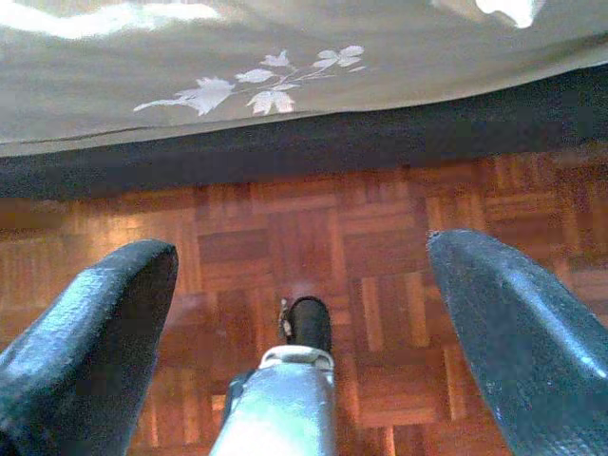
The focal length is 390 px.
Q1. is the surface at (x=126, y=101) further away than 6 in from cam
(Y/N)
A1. Y.

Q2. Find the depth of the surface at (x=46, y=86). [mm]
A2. I'd say 319 mm.

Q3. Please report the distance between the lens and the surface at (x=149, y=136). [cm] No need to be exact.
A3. Maybe 42 cm.

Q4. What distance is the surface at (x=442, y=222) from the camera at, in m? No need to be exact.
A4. About 0.68 m from the camera.

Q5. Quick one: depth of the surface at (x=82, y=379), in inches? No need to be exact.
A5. The depth is 2 in.

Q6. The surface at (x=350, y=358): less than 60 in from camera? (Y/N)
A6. Y.

